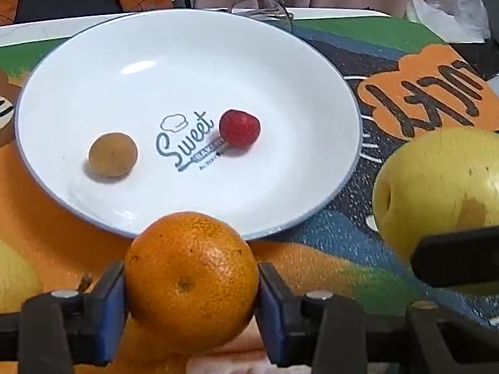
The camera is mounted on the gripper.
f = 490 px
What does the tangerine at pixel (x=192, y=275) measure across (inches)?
1.6 inches wide.
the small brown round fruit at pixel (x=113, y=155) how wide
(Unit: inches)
The small brown round fruit at pixel (x=113, y=155): about 1.1 inches.
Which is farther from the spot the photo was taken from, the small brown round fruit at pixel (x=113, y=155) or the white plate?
The white plate.
